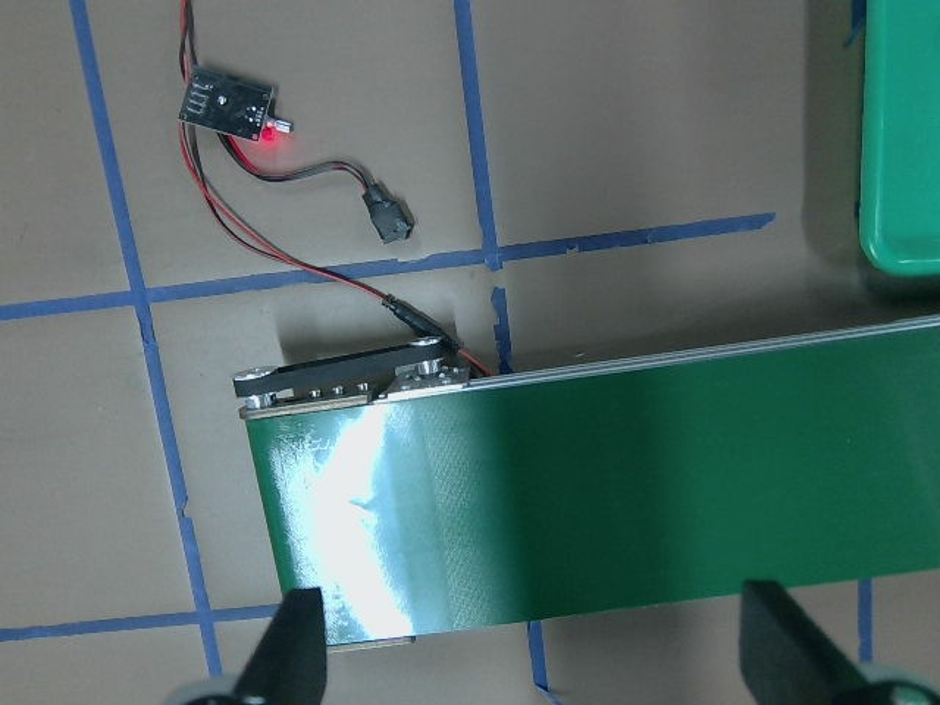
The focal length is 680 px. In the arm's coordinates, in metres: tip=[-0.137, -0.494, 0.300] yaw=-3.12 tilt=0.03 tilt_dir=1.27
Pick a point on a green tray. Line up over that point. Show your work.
Green tray: at (902, 50)
Going straight down, the gripper lands at: (502, 396)
Offset right in the image: about 0.254 m
Offset up in the image: about 0.203 m
Image right, in the arm's axes = (cos(yaw), sin(yaw)) = (cos(-3.12), sin(-3.12)) = (-1.000, -0.022)
Image up, in the arm's axes = (-sin(yaw), cos(yaw)) = (0.022, -1.000)
Move = offset right * image right + offset up * image up = 0.254 * (-1.000, -0.022) + 0.203 * (0.022, -1.000) = (-0.250, -0.209) m
Target = tip + move = (-0.137, -0.494) + (-0.250, -0.209) = (-0.387, -0.703) m
Length of the move = sqrt((-0.250)^2 + (-0.209)^2) = 0.326 m
Lined up to begin with (within 0.02 m)? 0.326 >= 0.02, so no
